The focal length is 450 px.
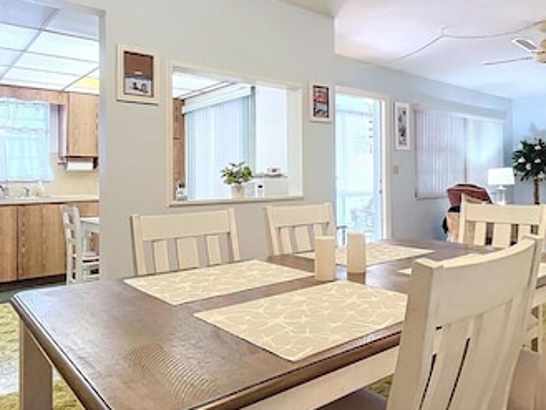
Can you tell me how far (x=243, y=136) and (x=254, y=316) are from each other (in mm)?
4462

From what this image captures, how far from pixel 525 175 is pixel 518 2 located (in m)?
4.32

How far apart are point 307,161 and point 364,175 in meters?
2.36

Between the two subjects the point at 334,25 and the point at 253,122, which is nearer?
the point at 334,25

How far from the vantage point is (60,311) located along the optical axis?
3.98 ft

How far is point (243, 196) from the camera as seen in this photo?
134 inches

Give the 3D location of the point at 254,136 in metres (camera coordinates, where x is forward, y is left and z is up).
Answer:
(5.15, 0.19, 0.79)

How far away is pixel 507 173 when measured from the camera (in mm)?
6456

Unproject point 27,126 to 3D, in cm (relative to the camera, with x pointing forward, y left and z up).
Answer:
(535, 280, 91)

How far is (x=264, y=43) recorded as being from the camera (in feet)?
11.0

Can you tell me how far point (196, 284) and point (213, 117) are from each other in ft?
15.7

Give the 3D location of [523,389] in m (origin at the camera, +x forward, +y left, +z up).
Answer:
(1.25, -0.71, -0.51)

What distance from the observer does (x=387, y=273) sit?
5.02 ft

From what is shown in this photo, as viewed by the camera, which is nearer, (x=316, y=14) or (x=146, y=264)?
(x=146, y=264)

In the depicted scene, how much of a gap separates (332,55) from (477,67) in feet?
8.51

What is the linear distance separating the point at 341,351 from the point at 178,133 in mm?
5883

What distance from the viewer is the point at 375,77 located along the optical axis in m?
5.32

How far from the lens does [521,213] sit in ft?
6.67

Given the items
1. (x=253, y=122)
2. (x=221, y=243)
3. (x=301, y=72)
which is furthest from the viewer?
(x=253, y=122)

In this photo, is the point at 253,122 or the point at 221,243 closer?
the point at 221,243

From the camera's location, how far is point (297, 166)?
11.9 feet

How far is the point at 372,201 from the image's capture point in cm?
573

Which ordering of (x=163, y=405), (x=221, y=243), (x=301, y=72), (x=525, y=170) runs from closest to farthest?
(x=163, y=405) < (x=221, y=243) < (x=301, y=72) < (x=525, y=170)
